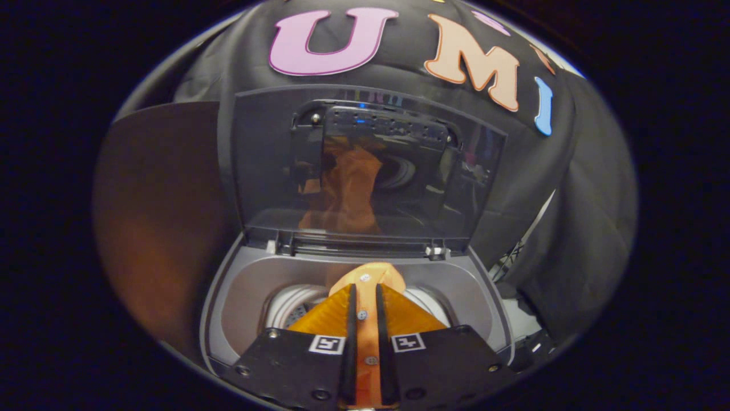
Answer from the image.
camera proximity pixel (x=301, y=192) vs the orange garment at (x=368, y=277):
The orange garment at (x=368, y=277)
